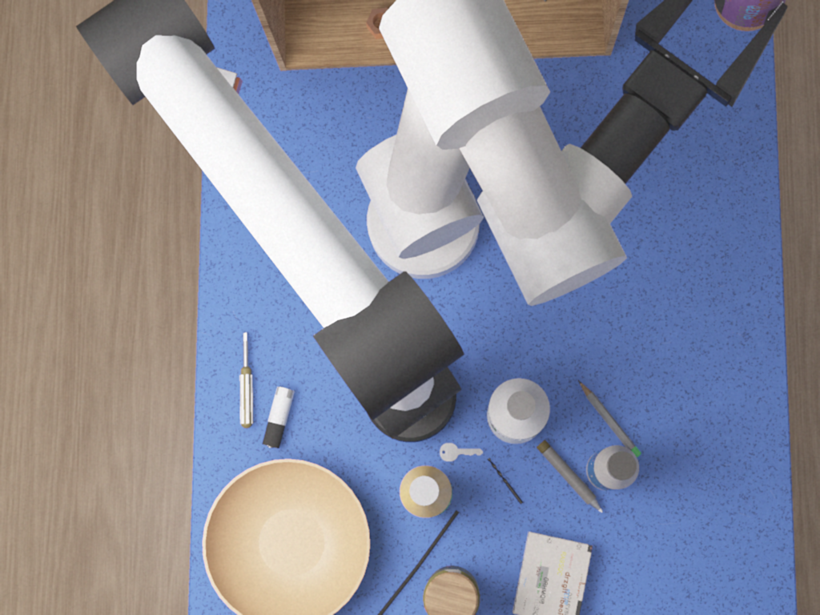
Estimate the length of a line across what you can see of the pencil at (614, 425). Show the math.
Physical size ≈ 11.1 cm
Edge pixels: (578, 380), (638, 456)
Apparent size = √((638 − 578)² + (456 − 380)²) = 97 px
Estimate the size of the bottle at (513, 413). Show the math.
Physical size ≈ 7.1 cm
Edge pixels: (494, 433), (540, 387)
Apparent size = √((540 − 494)² + (433 − 387)²) = 65 px
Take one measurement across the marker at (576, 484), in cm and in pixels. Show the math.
Physical size ≈ 10.4 cm
Edge pixels: (540, 443), (601, 511)
Apparent size = √((601 − 540)² + (511 − 443)²) = 91 px
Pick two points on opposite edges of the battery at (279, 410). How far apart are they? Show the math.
Physical size ≈ 7.0 cm
Edge pixels: (270, 446), (285, 388)
Apparent size = √((285 − 270)² + (446 − 388)²) = 60 px
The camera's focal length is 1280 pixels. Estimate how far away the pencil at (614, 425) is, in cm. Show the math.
Distance = focal length × physical size / apparent size = 1280 × 11.1 / 97 = 146.5 cm
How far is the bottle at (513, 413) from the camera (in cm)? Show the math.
Distance = focal length × physical size / apparent size = 1280 × 7.1 / 65 = 139.8 cm
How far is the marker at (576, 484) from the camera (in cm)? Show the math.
Distance = focal length × physical size / apparent size = 1280 × 10.4 / 91 = 146.3 cm
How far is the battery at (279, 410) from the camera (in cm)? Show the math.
Distance = focal length × physical size / apparent size = 1280 × 7.0 / 60 = 149.3 cm
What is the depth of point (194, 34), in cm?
110.3
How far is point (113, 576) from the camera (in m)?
2.11
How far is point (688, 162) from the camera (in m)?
1.54
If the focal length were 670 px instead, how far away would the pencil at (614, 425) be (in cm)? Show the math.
Distance = focal length × physical size / apparent size = 670 × 11.1 / 97 = 76.7 cm
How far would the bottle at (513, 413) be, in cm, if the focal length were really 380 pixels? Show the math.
Distance = focal length × physical size / apparent size = 380 × 7.1 / 65 = 41.5 cm
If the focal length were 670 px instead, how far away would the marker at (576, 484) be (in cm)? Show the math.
Distance = focal length × physical size / apparent size = 670 × 10.4 / 91 = 76.6 cm
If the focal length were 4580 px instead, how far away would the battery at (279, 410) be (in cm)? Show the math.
Distance = focal length × physical size / apparent size = 4580 × 7.0 / 60 = 534.3 cm
